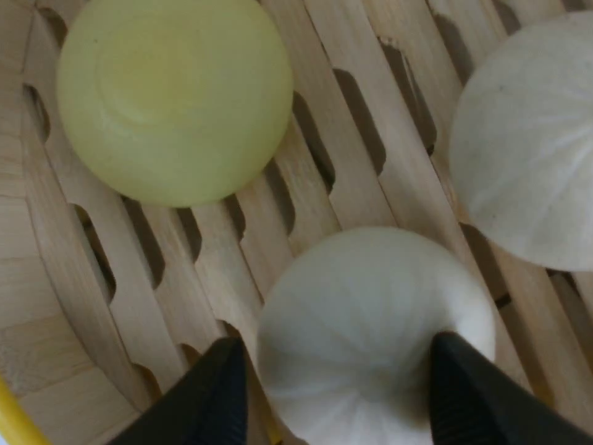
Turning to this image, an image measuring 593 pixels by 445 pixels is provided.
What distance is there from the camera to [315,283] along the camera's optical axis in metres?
0.120

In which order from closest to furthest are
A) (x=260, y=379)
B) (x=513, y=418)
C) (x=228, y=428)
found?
1. (x=513, y=418)
2. (x=228, y=428)
3. (x=260, y=379)

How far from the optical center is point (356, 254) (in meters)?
0.122

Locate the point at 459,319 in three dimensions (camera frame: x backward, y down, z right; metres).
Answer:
(-0.117, 0.020, 0.035)

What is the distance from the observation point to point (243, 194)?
0.158 metres

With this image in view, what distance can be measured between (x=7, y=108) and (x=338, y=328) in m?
0.116

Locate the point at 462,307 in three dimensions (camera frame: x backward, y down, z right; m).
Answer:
(-0.119, 0.018, 0.035)

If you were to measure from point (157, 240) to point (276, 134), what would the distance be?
5.2 cm

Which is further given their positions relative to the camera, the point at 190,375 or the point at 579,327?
the point at 579,327

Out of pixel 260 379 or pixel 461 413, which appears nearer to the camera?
pixel 461 413

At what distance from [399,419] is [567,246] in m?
0.048

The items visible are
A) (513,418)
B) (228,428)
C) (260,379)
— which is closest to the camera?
(513,418)

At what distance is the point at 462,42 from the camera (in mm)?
145

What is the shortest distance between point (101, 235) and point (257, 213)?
0.154 ft

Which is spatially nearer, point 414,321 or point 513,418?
point 513,418

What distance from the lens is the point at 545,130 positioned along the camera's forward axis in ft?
0.356

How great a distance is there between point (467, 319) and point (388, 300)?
0.061ft

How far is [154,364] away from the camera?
160mm

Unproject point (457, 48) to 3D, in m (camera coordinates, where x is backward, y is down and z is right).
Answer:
(-0.146, -0.045, 0.042)

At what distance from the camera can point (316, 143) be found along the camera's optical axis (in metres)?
0.153

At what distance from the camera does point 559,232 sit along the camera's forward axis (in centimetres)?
10.9

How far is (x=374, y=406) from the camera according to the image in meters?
0.112

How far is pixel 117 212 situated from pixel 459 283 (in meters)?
0.099
